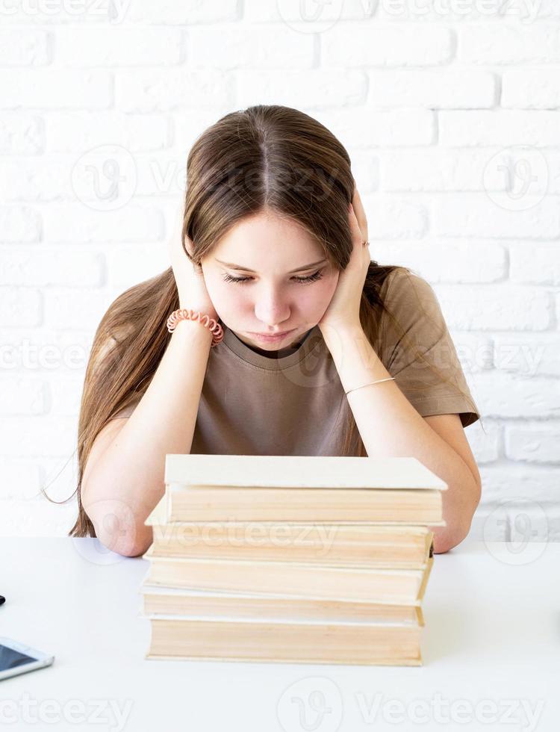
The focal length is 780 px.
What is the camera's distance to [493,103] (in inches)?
60.9

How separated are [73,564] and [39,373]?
0.86 meters

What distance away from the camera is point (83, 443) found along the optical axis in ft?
3.70

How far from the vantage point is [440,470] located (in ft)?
3.21

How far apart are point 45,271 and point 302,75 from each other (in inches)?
25.6

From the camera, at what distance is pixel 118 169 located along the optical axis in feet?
5.20

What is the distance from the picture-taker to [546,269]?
1.55 metres

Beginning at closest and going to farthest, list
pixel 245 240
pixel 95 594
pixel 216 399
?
pixel 95 594 → pixel 245 240 → pixel 216 399

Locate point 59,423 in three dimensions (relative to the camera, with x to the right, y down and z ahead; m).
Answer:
(-0.46, 0.12, 1.62)

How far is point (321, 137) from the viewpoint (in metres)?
1.03

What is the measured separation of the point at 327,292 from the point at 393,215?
0.60 meters

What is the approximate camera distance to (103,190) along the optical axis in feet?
5.19

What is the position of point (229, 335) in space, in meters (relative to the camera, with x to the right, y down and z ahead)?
(-0.08, -0.05, 1.17)

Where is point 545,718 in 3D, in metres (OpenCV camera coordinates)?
(0.18, 0.23, 0.52)

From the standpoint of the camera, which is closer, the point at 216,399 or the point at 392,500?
the point at 392,500

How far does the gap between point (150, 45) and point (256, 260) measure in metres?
0.86

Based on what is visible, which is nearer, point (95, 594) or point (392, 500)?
point (392, 500)

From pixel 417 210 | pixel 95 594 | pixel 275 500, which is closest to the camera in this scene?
pixel 275 500

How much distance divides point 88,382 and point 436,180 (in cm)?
82

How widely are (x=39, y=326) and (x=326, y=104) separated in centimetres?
73

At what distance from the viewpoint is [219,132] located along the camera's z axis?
1.03m

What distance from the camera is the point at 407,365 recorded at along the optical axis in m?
1.15

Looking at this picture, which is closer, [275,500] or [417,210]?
[275,500]
